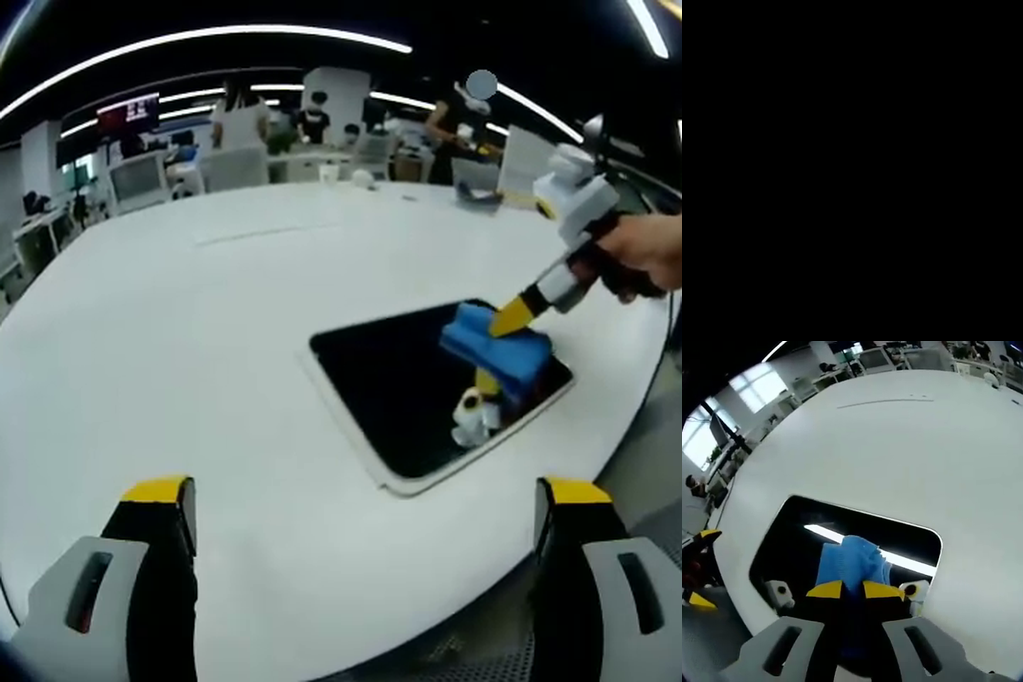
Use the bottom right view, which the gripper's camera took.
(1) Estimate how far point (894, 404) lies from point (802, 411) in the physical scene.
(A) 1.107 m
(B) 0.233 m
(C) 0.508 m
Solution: C
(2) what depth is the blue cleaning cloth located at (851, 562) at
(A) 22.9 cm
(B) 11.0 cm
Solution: B
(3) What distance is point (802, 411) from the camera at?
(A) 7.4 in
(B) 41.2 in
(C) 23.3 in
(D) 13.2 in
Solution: C
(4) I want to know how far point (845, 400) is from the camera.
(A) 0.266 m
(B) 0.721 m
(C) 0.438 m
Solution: C
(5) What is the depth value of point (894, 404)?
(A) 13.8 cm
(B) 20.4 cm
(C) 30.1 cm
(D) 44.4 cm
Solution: C
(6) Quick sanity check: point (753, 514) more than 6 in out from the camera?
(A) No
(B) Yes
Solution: B
